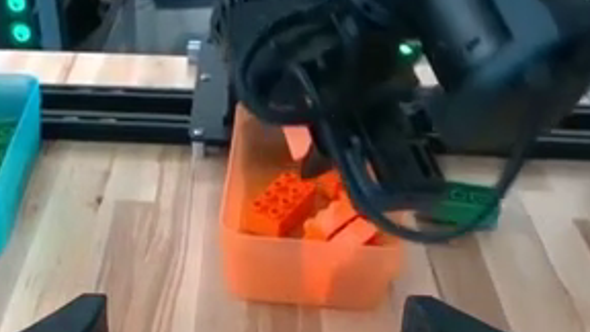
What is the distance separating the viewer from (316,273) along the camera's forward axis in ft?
1.479

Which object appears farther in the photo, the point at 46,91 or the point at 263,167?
the point at 46,91

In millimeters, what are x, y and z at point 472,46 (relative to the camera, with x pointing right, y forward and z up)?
(73, 296, 50)

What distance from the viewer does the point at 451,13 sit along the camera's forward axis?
0.301m

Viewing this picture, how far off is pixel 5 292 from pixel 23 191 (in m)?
0.113

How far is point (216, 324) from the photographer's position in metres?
0.453

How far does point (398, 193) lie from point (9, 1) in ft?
8.071

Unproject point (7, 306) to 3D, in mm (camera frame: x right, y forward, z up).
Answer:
(-204, 444, -99)

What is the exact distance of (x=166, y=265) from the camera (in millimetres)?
497

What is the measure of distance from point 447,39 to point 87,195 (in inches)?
14.22

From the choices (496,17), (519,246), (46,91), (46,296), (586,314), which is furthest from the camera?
(46,91)

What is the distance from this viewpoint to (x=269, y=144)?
23.68 inches

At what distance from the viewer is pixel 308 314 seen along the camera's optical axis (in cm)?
47.0

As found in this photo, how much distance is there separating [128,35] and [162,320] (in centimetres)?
222.2

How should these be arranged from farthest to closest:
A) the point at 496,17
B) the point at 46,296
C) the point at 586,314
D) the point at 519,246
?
the point at 519,246 → the point at 586,314 → the point at 46,296 → the point at 496,17

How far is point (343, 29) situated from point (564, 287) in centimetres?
29.9

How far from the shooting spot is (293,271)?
1.476 ft

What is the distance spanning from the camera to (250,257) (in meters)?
0.444

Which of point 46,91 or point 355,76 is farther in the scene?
point 46,91

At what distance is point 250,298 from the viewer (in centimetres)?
47.1

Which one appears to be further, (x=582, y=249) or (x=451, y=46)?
(x=582, y=249)

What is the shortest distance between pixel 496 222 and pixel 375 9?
11.80 inches

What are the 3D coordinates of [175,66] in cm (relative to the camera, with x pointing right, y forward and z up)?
(-13.8, 75.5, 11.3)
